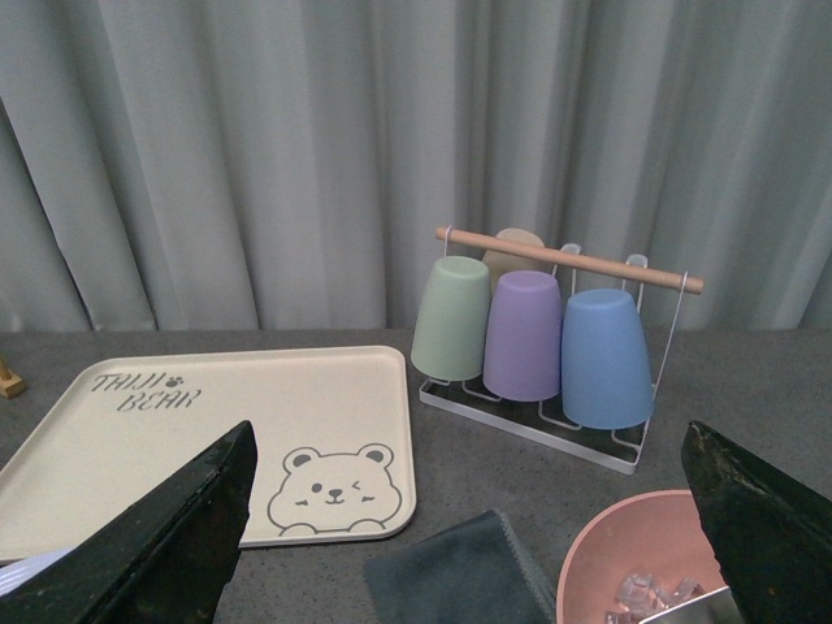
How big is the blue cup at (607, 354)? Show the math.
Physical size: about 11.7 cm
Edges: (607, 289), (607, 429)
Size in the image = 429 - 289 = 140 px
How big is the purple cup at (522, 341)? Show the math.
Physical size: about 11.7 cm
Edges: (521, 401), (525, 271)
Size in the image = sqrt((525 - 521)^2 + (401 - 271)^2) = 130 px
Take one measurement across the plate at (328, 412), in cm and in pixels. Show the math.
Physical size: about 38.2 cm
Edges: (8, 463), (409, 438)
Size in the image = sqrt((409 - 8)^2 + (463 - 438)^2) = 402 px
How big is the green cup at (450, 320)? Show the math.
Physical size: about 12.1 cm
Edges: (444, 380), (458, 256)
Size in the image = sqrt((458 - 444)^2 + (380 - 256)^2) = 125 px
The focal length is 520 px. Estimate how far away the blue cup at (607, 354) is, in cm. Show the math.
Distance = focal length * physical size / size in the image = 520 * 11.7 / 140 = 43.5 cm
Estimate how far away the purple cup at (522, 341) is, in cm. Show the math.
Distance = focal length * physical size / size in the image = 520 * 11.7 / 130 = 46.8 cm
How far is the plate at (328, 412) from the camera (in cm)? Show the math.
Distance = focal length * physical size / size in the image = 520 * 38.2 / 402 = 49.4 cm
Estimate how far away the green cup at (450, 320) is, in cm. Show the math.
Distance = focal length * physical size / size in the image = 520 * 12.1 / 125 = 50.3 cm
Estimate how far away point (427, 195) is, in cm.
62.3
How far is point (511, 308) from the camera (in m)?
0.450
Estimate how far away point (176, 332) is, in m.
0.699
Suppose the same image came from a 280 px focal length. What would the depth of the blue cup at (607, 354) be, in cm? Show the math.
Distance = focal length * physical size / size in the image = 280 * 11.7 / 140 = 23.4 cm
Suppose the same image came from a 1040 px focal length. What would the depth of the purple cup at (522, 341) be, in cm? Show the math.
Distance = focal length * physical size / size in the image = 1040 * 11.7 / 130 = 93.6 cm
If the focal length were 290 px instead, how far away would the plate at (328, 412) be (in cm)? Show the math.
Distance = focal length * physical size / size in the image = 290 * 38.2 / 402 = 27.6 cm
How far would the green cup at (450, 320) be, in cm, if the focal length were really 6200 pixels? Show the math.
Distance = focal length * physical size / size in the image = 6200 * 12.1 / 125 = 600.2 cm
